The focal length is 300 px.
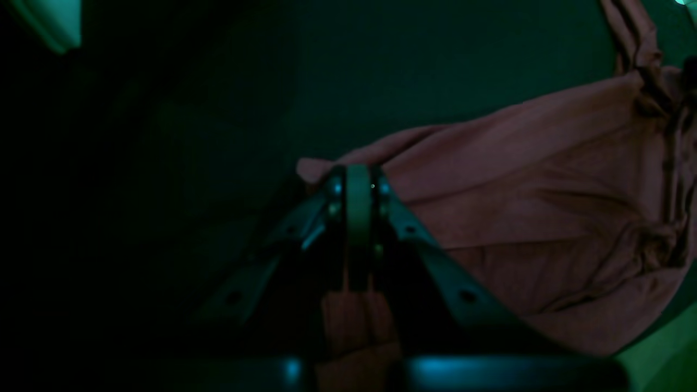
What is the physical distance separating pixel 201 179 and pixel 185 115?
5.8 cm

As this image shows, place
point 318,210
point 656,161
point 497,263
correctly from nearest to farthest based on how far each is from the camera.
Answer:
1. point 318,210
2. point 497,263
3. point 656,161

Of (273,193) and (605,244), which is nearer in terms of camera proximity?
(273,193)

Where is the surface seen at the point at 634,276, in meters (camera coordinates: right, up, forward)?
(0.334, -0.093, 0.348)

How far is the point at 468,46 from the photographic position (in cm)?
32.1

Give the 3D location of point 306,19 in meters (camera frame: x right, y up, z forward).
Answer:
(-0.046, 0.174, 0.285)

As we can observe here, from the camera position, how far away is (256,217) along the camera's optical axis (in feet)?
0.857

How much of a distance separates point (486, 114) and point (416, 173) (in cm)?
12.1

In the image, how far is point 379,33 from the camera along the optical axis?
299 millimetres

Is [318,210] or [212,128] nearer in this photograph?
[318,210]

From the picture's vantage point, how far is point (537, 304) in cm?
32.0

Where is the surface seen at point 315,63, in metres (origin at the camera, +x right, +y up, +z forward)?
(-0.037, 0.129, 0.283)

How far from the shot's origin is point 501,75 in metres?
0.328

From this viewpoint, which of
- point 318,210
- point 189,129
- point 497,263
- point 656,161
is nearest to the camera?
point 318,210

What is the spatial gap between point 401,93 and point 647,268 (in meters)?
0.367

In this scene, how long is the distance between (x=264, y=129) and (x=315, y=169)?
0.193 feet

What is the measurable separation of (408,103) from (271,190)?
0.529 ft

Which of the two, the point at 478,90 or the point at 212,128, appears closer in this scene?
the point at 212,128

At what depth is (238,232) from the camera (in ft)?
0.843

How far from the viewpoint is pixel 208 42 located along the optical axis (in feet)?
0.867

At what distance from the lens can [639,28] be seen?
381mm

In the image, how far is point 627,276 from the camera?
34.5cm

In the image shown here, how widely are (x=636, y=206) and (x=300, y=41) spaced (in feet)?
1.431
